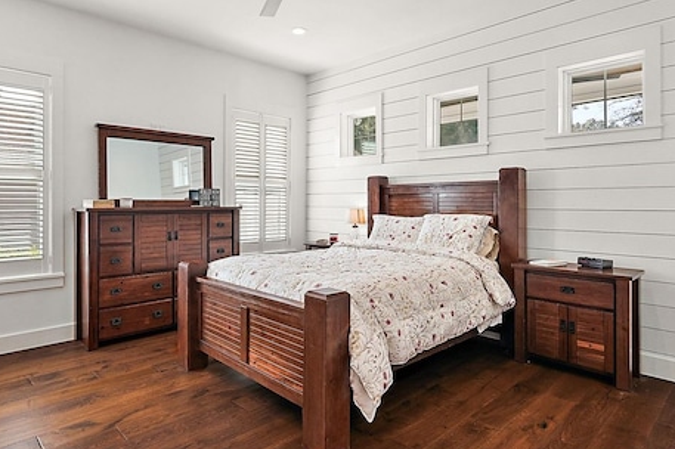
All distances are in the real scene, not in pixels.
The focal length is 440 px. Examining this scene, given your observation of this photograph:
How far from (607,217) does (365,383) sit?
98.9 inches

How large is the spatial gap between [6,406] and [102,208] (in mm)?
1676

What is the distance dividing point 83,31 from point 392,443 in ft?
14.4

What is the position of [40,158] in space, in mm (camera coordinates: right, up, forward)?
(-2683, 600, 3903)

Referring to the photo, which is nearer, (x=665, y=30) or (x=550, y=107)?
(x=665, y=30)

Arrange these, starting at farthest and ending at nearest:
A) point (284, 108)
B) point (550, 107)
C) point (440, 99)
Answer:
point (284, 108) > point (440, 99) > point (550, 107)

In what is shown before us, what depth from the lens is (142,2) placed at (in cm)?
384

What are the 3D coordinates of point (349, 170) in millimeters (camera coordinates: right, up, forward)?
(147, 698, 5610)

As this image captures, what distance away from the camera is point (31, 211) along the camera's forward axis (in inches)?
153

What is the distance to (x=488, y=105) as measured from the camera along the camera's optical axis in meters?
4.26

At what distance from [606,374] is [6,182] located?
4994mm

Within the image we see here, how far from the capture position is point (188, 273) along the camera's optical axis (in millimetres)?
3445

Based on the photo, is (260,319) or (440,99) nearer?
(260,319)

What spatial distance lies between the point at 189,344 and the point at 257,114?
3183mm

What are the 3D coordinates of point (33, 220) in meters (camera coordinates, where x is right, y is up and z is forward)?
(-2.72, 0.04, 3.90)

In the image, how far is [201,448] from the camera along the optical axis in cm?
243

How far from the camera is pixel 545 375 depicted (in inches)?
136

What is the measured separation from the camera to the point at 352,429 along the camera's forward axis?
266cm

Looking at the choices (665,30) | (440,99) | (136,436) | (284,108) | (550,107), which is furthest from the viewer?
(284,108)

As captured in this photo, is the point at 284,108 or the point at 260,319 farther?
the point at 284,108

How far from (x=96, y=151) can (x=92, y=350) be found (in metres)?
1.85

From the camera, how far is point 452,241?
3995 millimetres

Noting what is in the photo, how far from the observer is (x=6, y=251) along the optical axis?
375cm
